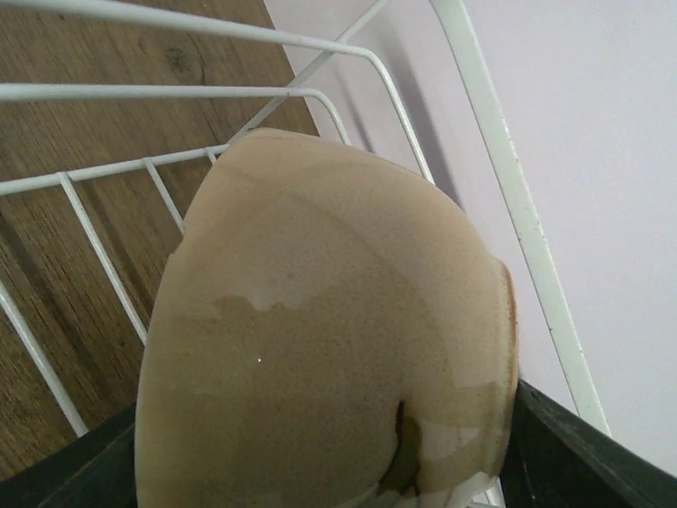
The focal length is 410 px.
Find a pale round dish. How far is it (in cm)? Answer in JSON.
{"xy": [330, 365], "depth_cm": 7.1}
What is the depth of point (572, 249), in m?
0.221
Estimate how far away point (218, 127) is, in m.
0.203
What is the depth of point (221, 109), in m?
0.208
